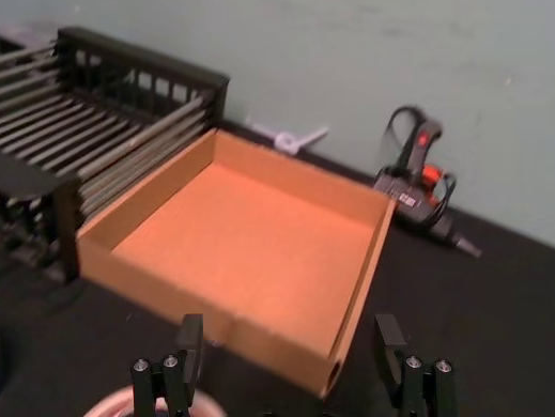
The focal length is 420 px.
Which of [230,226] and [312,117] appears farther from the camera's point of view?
[312,117]

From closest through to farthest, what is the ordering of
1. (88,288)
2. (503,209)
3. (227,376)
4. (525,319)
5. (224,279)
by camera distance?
(227,376) < (88,288) < (224,279) < (525,319) < (503,209)

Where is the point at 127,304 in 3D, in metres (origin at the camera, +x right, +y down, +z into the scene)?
(-0.106, 0.068, 0.298)

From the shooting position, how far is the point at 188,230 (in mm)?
369

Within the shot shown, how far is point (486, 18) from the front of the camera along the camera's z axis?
1.244 ft

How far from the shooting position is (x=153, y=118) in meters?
0.479

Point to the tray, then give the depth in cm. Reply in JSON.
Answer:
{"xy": [352, 312], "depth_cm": 28.5}

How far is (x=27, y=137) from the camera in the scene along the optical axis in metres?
0.423

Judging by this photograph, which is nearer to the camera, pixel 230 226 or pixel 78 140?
pixel 230 226

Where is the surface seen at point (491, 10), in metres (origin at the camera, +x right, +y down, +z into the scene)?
(0.193, -0.179, 0.375)

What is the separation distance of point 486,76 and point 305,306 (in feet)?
0.925

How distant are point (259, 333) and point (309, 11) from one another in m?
0.341

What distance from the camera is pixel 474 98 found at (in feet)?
1.369

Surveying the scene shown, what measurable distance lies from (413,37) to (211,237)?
0.907 feet

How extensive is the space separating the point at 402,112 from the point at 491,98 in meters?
0.086

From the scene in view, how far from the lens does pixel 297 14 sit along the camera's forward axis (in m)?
0.448

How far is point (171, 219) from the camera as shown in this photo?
1.229 feet

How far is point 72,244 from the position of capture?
0.288 meters
